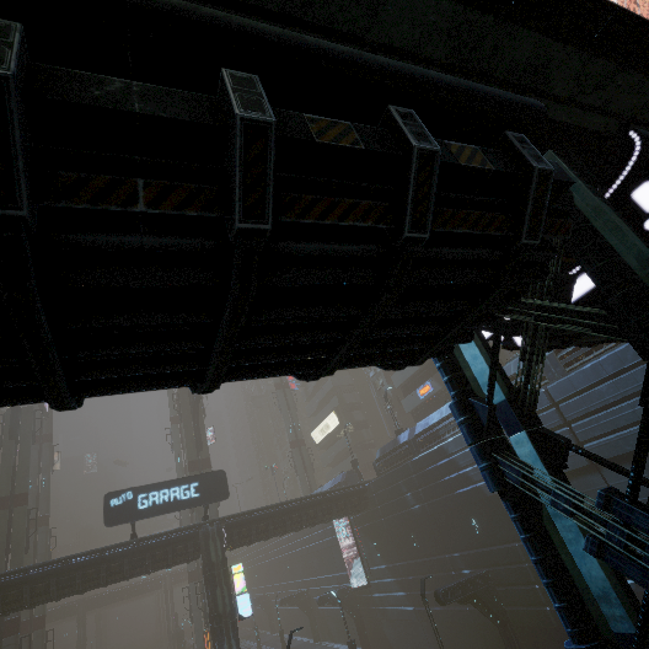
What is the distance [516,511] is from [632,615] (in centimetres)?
163

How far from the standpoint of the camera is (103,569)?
23.5 m

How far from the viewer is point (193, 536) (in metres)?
26.4

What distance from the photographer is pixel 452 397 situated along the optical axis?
6129mm

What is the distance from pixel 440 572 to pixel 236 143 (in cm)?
3061

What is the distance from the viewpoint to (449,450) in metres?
24.8

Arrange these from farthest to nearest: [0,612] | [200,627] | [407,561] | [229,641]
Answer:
1. [200,627]
2. [407,561]
3. [229,641]
4. [0,612]

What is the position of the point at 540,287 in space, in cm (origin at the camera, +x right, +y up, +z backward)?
(311, 54, -593)

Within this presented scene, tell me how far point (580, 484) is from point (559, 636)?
779 centimetres

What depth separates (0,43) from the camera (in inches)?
74.1

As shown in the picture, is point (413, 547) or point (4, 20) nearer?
point (4, 20)

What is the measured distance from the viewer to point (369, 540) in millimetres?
33576

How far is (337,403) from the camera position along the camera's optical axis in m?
60.8

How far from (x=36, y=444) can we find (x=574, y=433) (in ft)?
169

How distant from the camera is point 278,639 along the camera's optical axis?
50.7 meters

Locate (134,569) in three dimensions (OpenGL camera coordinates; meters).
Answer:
(-12.28, -15.80, -24.44)

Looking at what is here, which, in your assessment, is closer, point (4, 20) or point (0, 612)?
point (4, 20)

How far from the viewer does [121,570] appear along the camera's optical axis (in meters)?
24.1

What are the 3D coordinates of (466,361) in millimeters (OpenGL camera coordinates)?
(2230, -598, -6400)

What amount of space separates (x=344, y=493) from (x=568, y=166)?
1224 inches

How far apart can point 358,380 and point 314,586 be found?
1160 inches

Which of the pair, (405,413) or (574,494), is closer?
(574,494)

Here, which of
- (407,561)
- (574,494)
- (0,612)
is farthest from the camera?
(407,561)
